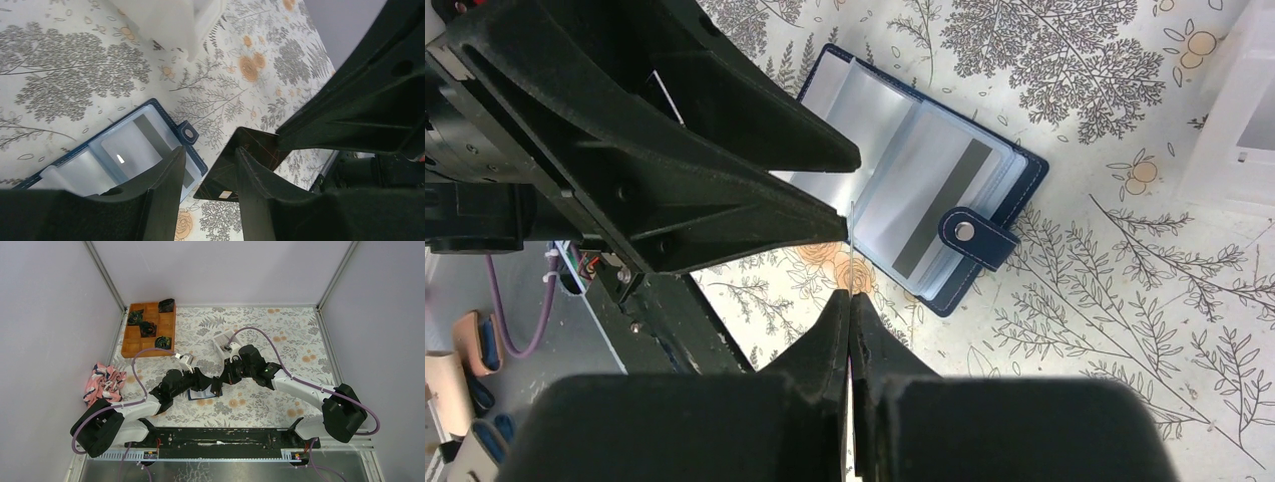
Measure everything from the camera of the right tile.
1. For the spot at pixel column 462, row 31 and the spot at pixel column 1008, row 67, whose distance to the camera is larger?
The spot at pixel column 1008, row 67 is further away.
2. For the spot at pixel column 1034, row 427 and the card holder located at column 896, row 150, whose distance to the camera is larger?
The card holder located at column 896, row 150 is further away.
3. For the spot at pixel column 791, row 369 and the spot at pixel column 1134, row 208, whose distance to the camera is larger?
The spot at pixel column 1134, row 208 is further away.
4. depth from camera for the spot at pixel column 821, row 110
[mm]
It's roughly 292 millimeters from the lens.
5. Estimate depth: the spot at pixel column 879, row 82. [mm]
Somewhere near 263 millimeters.
